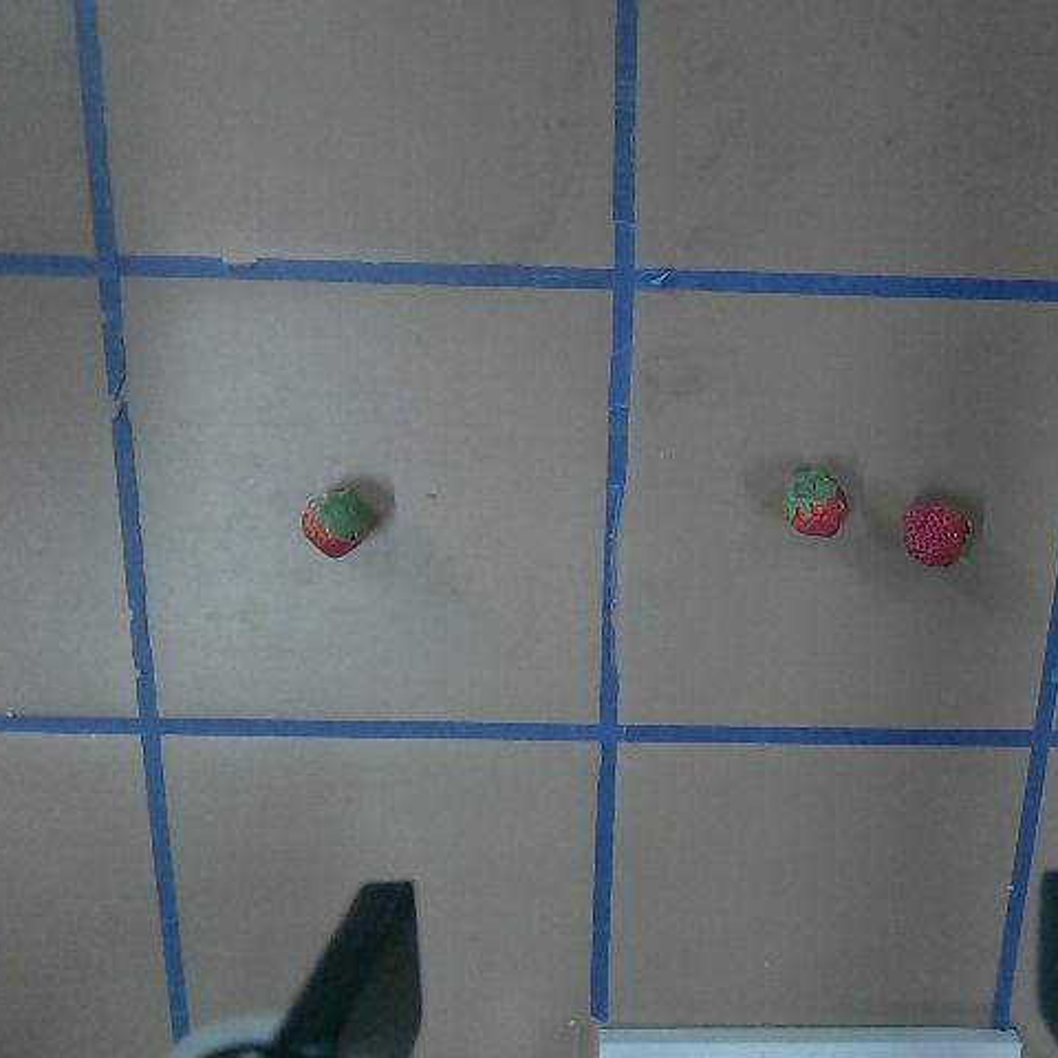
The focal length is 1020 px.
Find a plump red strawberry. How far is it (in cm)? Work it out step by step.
Position in the image: (937, 530)
Endpoints: (904, 534), (970, 534)
Apparent span = 970 - 904 = 66 px
Actual span ≈ 3.2 cm
Depth = focal length × actual span / apparent span = 1020 × 3.2 / 66 = 49.5 cm
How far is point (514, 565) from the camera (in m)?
0.527
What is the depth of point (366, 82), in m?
0.467
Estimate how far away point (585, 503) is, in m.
0.520
